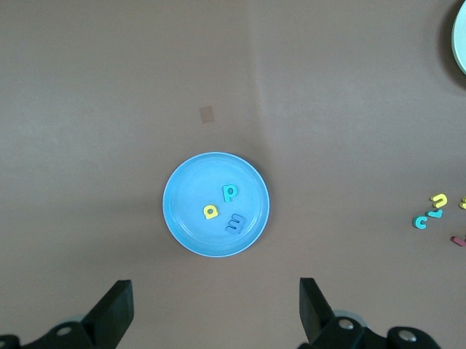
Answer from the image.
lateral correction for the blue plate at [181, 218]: left
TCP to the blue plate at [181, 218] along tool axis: 37.4 cm
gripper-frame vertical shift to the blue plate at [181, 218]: down: 4.9 cm
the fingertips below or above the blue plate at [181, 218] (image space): below
